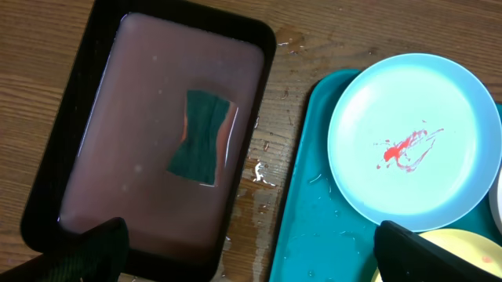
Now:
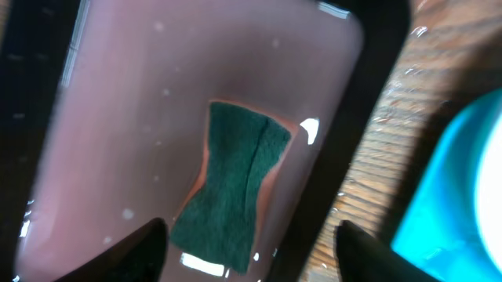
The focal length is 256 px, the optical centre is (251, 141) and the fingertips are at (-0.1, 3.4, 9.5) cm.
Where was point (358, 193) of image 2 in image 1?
[275, 140]
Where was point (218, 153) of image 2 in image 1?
[192, 116]
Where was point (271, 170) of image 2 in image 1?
[221, 123]
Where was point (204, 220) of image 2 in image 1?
[187, 154]
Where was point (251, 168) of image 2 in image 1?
[211, 122]
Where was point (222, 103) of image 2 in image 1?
[193, 90]
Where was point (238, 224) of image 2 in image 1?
[206, 154]
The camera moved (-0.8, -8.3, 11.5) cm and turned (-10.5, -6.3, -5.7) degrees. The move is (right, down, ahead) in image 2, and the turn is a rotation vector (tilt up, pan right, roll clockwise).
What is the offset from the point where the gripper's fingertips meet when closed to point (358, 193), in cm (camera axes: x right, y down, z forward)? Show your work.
In image 1: (275, 140)
Lens distortion: small
Without the rotation = (275, 140) rotated by (10.5, 6.3, 5.7) degrees = (307, 96)
Shift in y = 96 − 193 = -97 px
Pixels from centre = 96 − 141 = -45 px
Depth = (focal length × move down − pixels from centre × move ahead) / shift = (256 × (-8.3) − (-45) × 11.5) / (-97) = (-2124.8 − (-517.5)) / (-97) = -1607.3 / (-97) = 16.6 cm
Right of the camera = (x − centre x) × depth / focal length = (358 − 251) × 16.6 / 256 = 6.9 cm
Down from the camera = (y − centre y) × depth / focal length = (193 − 141) × 16.6 / 256 = 3.4 cm
Offset = (right, down, depth) − fingertips = (6.9, 3.4, 16.6) − (-0.1, 3.4, 9.5) = (7.0, 0.0, 7.1) cm
Between the fingers? no
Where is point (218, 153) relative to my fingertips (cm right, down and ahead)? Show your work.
In image 1: (192, 116)
Lens distortion: small
Without the rotation = (192, 116) rotated by (10.5, 6.3, 5.7) degrees = (225, 64)
Shift in y = 64 − 153 = -89 px
Pixels from centre = 64 − 141 = -77 px
Depth = (focal length × move down − pixels from centre × move ahead) / shift = (256 × (-8.3) − (-77) × 11.5) / (-89) = (-2124.8 − (-885.5)) / (-89) = -1239.3 / (-89) = 13.9 cm
Right of the camera = (x − centre x) × depth / focal length = (218 − 251) × 13.9 / 256 = -1.8 cm
Down from the camera = (y − centre y) × depth / focal length = (153 − 141) × 13.9 / 256 = 0.7 cm
Offset = (right, down, depth) − fingertips = (-1.8, 0.7, 13.9) − (-0.1, 3.4, 9.5) = (-1.7, -2.7, 4.4) cm
Between the fingers? no
